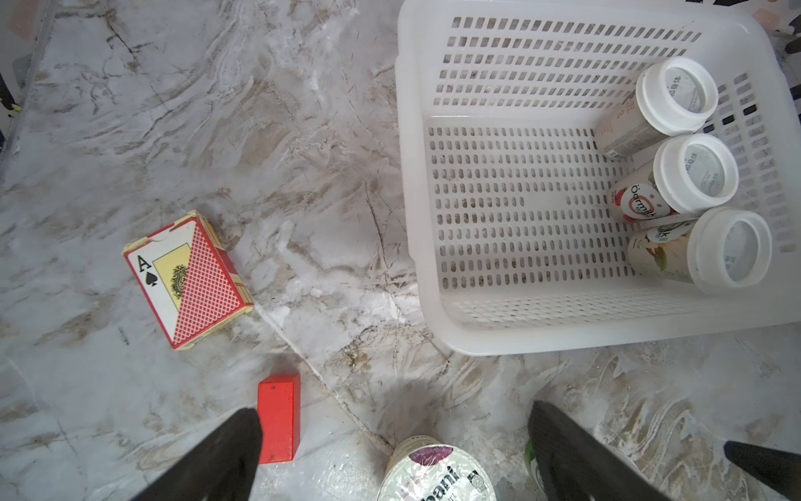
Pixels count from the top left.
How far is the basket at column 513, row 75 displaced sideways from the gripper fingers, in m? Answer in JSON. Count left as positive.

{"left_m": -0.116}

How far is the small white plastic yogurt cup at column 671, row 103 displaced sideways from the gripper fingers, in m? Answer in JSON. Count left as positive.

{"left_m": -0.235}

How far must the end effector move forward until its tips are level with the basket at column 513, row 75, in m? Answer in JSON.

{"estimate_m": 0.263}

Would the hand remain short of the small white plastic yogurt cup at column 671, row 103 following a 0.46 m forward move along its axis? Answer in JSON.

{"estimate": false}

